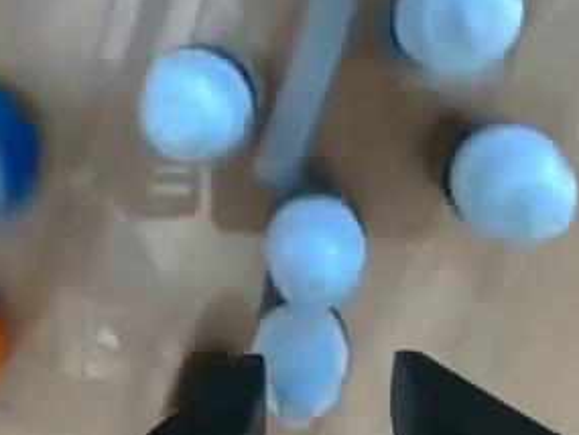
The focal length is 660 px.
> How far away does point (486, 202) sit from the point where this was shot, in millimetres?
Looks like 128 millimetres.
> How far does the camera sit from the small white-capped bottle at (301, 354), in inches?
It's about 5.3 inches away.
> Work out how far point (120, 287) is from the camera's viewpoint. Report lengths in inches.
Approximately 6.7 inches.
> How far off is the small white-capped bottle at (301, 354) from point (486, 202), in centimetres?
Straight line: 4.7 centimetres.
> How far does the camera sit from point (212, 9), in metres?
About 0.153 metres from the camera.
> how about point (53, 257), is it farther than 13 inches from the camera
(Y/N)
N
